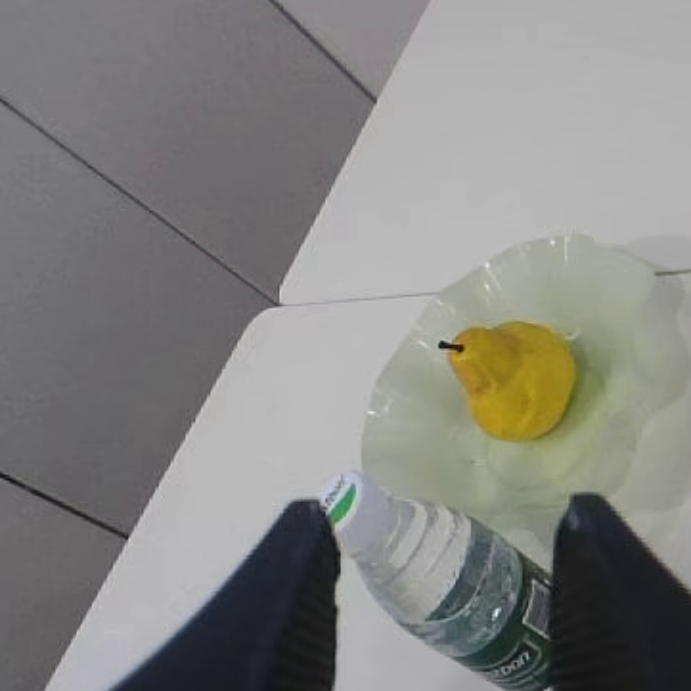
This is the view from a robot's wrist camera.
> Tell me the width of the yellow pear at pixel column 513, row 368 in the real world. (in cm)
6.8
> What's farther from the viewpoint: the bottle at pixel column 450, row 582 or the yellow pear at pixel column 513, row 368?
yellow pear
